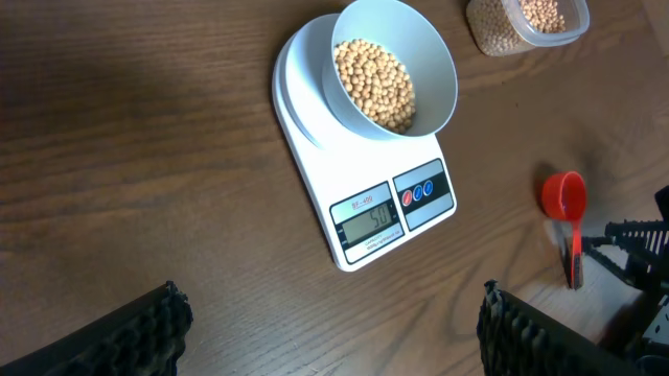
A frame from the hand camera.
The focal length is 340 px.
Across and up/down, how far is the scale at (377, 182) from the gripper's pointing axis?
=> right 3.8 cm and down 6.2 cm
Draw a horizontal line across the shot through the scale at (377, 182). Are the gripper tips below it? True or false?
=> true
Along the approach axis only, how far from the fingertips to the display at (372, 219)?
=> about 19.6 cm
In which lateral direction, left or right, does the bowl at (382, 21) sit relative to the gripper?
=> right
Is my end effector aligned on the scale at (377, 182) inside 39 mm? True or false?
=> false
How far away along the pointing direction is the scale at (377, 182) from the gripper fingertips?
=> about 21.6 cm
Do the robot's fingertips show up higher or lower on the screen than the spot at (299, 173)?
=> lower
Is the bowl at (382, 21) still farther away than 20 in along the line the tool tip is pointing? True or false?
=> false
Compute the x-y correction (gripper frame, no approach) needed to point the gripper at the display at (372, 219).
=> right 3.3 cm and down 9.1 cm
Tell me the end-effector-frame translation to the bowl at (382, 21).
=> right 3.9 cm, up 7.3 cm and forward 26.0 cm
